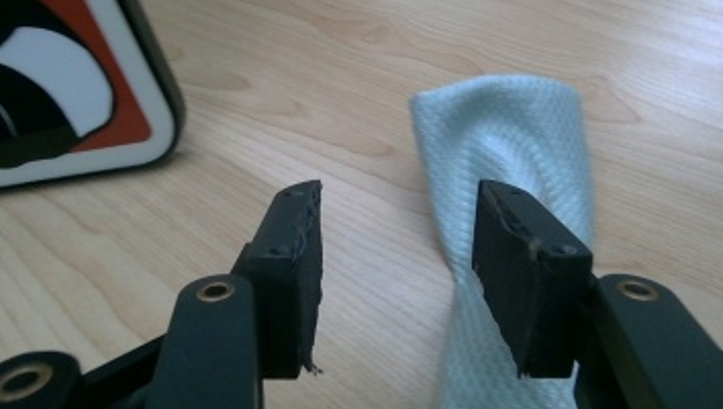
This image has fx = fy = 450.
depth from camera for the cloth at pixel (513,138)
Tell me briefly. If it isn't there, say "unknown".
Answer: The camera is 15.4 centimeters from the cloth at pixel (513,138).
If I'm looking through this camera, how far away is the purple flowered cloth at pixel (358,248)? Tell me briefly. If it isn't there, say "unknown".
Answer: unknown
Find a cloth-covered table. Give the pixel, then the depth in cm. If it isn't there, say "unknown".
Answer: unknown
